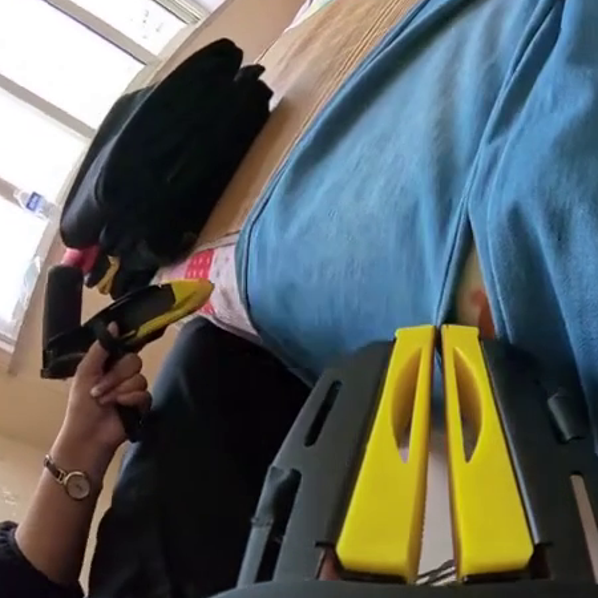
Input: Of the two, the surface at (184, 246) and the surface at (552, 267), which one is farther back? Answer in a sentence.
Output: The surface at (184, 246) is deeper.
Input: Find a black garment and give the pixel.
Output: (173, 154)
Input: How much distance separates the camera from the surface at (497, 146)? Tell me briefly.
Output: Approximately 167 mm.
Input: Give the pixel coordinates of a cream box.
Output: No cream box in view, so I can't say.
